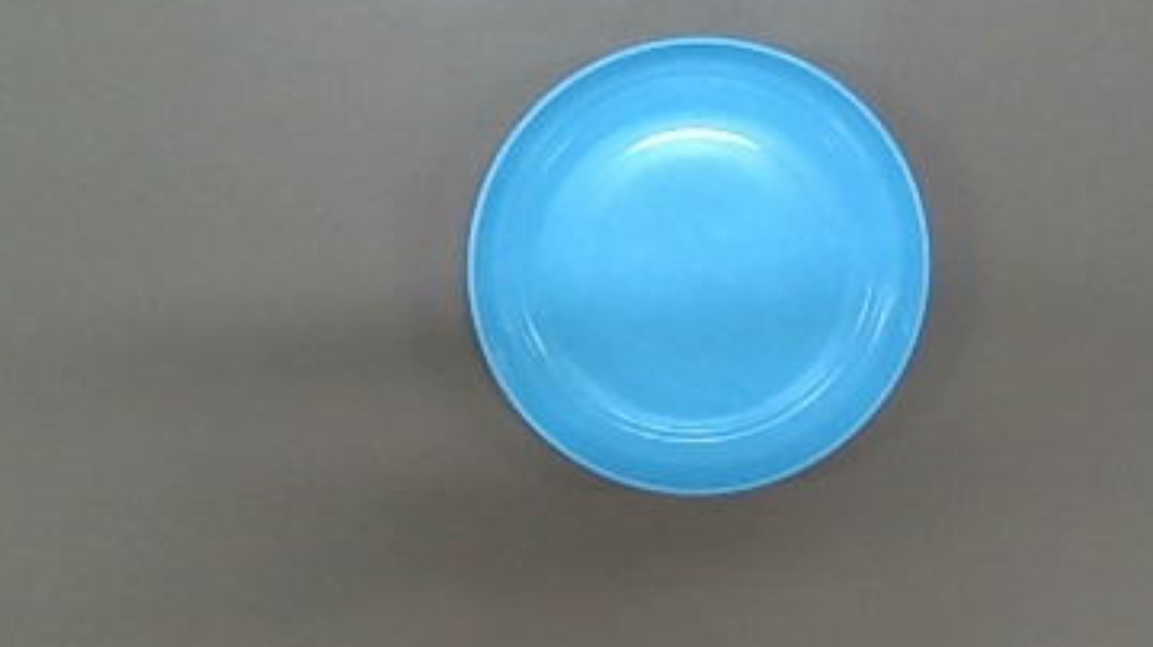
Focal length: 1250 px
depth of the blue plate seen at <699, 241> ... 54.5 cm
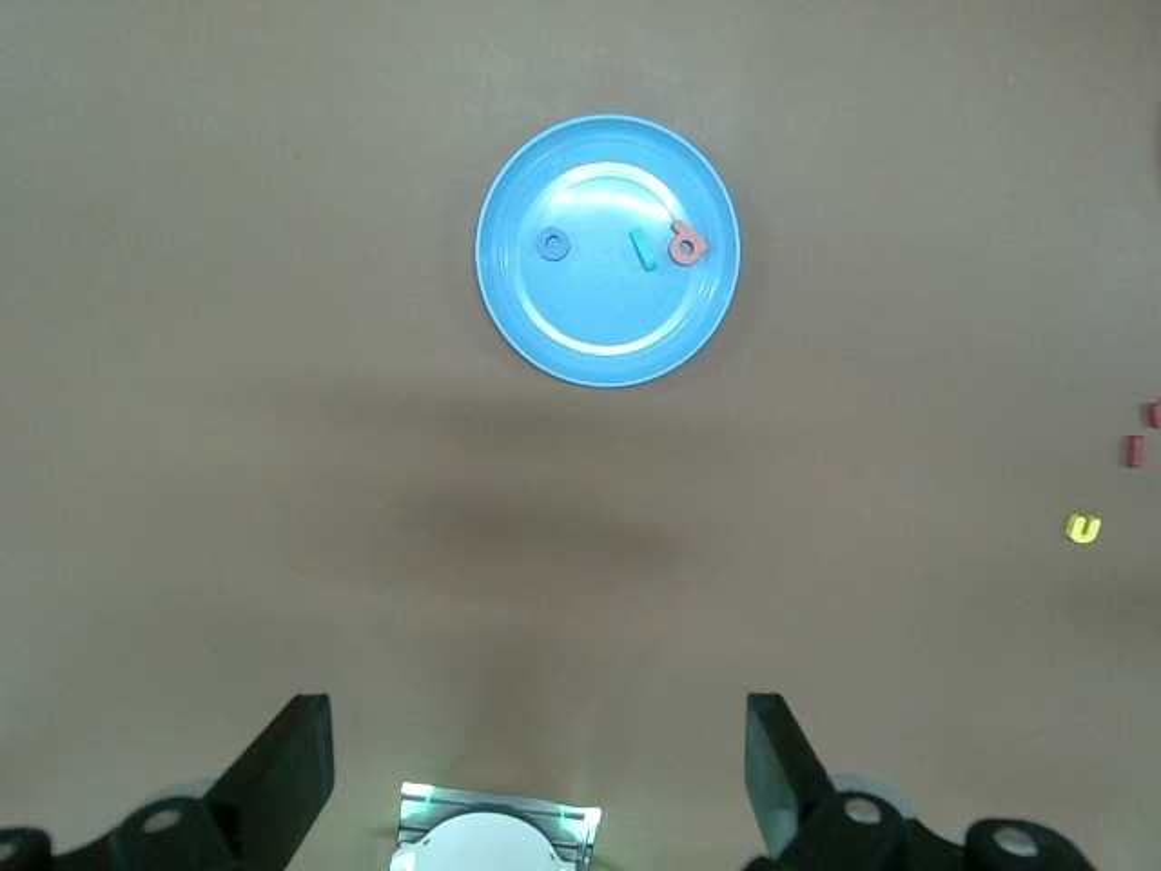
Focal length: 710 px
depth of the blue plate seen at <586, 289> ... 54.7 cm
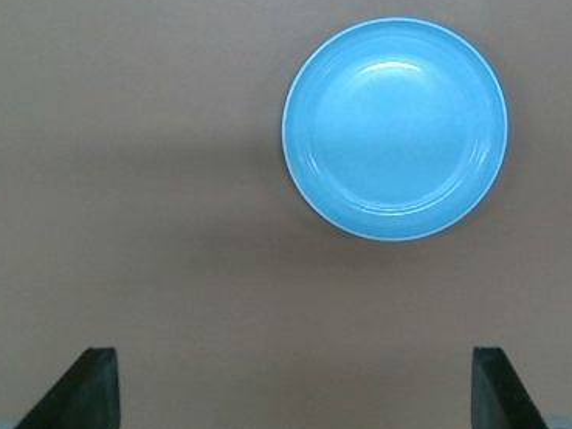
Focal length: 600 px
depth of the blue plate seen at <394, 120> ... 53.9 cm
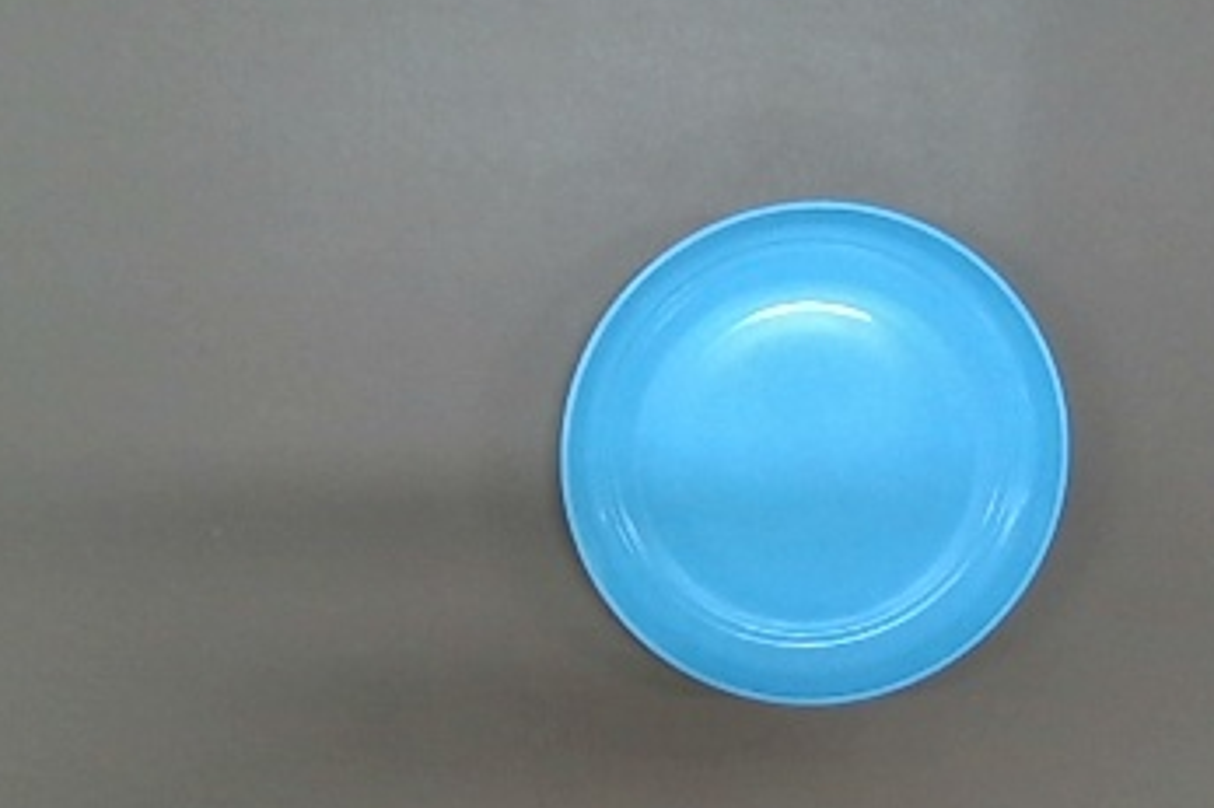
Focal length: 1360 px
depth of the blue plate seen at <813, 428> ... 54.0 cm
